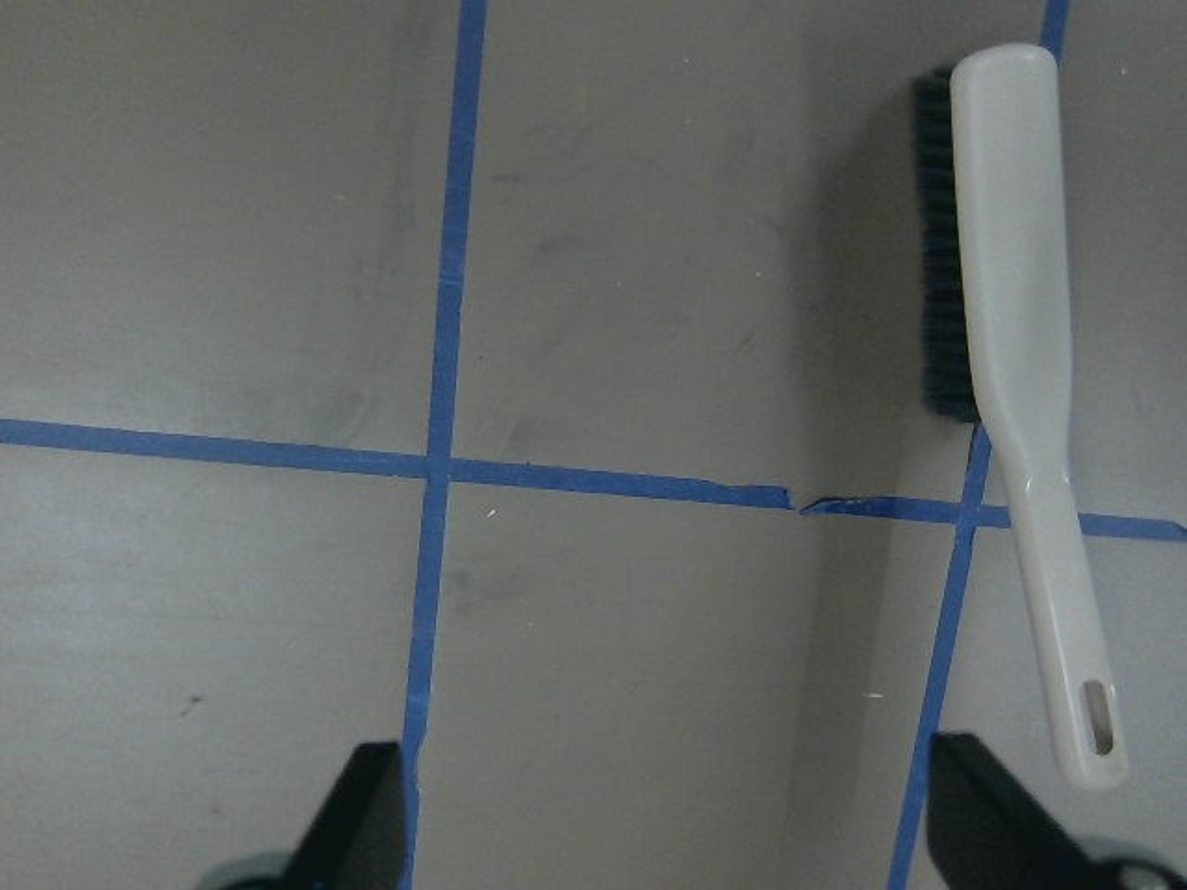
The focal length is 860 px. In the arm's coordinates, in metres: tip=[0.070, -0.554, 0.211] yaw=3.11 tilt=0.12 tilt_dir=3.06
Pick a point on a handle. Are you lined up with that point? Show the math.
Handle: at (1061, 597)
Going straight down, the gripper lands at: (570, 531)
Error right in the image ≈ 0.175 m
Error up in the image ≈ -0.017 m
Image right, in the arm's axes = (cos(yaw), sin(yaw)) = (cos(3.11), sin(3.11)) = (-1.000, 0.032)
Image up, in the arm's axes = (-sin(yaw), cos(yaw)) = (-0.032, -1.000)
Move = error right × image right + error up × image up = 0.175 × (-1.000, 0.032) + (-0.017) × (-0.032, -1.000) = (-0.174, 0.023) m
Target = tip + move = (0.070, -0.554) + (-0.174, 0.023) = (-0.104, -0.531) m
Distance to move = √((-0.174)² + 0.023²) = 0.176 m
Lined up (within 0.02 m)? 0.176 ≥ 0.02, so no
